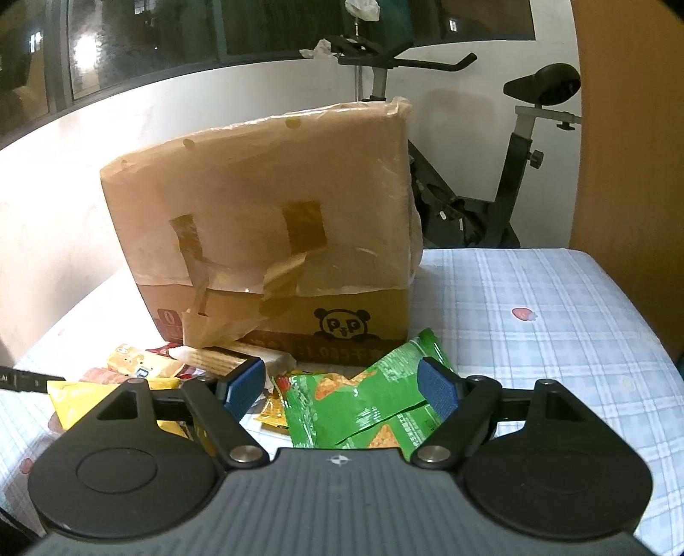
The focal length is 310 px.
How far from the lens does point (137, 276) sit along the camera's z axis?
0.305 m

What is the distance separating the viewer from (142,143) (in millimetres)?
953

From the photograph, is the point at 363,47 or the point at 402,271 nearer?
the point at 402,271

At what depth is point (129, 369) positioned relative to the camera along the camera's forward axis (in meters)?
0.275

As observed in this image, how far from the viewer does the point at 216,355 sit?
0.891 ft

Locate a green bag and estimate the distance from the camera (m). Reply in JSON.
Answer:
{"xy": [363, 397], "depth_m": 0.189}

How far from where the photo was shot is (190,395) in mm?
81

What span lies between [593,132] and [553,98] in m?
0.370

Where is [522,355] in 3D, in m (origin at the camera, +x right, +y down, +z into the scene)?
(0.179, 0.068, 0.273)

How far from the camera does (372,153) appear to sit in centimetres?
18.9

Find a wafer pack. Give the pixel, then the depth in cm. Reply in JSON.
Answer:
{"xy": [230, 356], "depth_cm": 27.1}

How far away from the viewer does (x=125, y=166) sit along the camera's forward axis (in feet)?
0.771

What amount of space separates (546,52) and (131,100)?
1487mm

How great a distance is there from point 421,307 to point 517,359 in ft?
0.427

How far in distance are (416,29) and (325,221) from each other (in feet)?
5.217

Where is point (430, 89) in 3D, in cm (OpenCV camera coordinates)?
(39.0, -83.5, 114.8)

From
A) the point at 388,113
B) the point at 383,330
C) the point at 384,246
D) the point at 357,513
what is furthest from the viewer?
the point at 383,330

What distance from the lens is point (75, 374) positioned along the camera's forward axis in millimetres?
311

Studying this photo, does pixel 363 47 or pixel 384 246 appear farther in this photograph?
pixel 363 47
